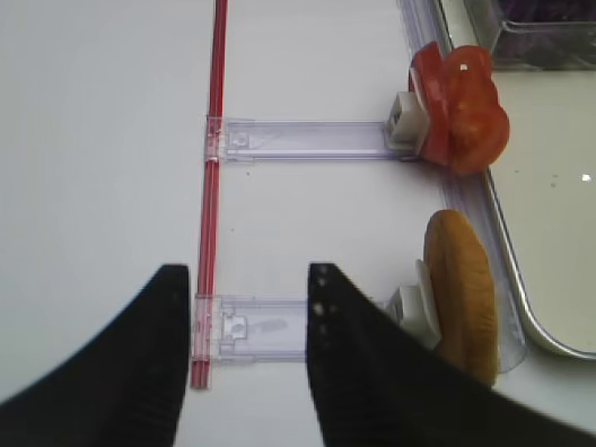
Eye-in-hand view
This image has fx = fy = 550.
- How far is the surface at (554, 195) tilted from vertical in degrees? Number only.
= 90
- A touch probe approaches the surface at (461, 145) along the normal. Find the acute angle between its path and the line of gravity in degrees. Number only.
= 59
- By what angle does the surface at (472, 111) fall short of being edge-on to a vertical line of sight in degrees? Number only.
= 45
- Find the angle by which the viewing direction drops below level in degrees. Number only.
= 61
